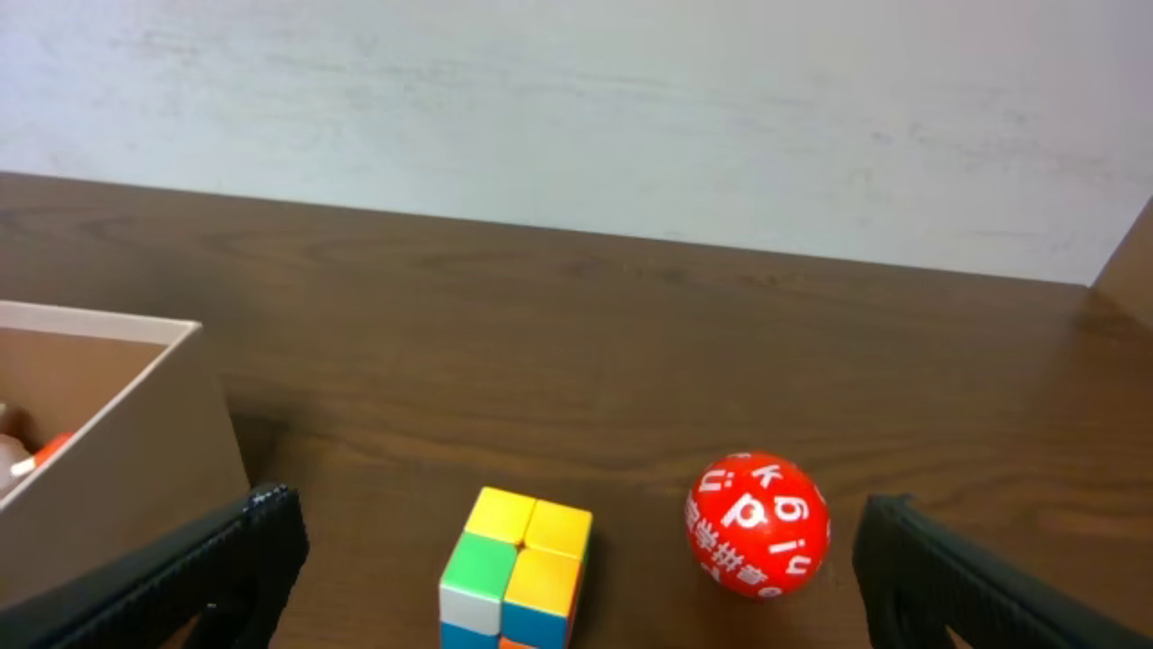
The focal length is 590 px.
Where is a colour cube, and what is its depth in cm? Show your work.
Location: (514, 574)
Edges: (449, 564), (578, 590)
Span in the image = √((578 - 449)² + (590 - 564)²) = 132 px
Physical span ≈ 4.9 cm
Distance from the camera = focal length × physical span / span in the image = 590 × 4.9 / 132 = 21.9 cm
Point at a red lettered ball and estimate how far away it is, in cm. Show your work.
Location: (759, 525)
Edges: (708, 572), (807, 474)
Span in the image = √((807 - 708)² + (572 - 474)²) = 139 px
Physical span ≈ 6.1 cm
Distance from the camera = focal length × physical span / span in the image = 590 × 6.1 / 139 = 25.9 cm
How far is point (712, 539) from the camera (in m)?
0.251
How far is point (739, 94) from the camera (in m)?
0.538
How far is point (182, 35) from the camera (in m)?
0.533
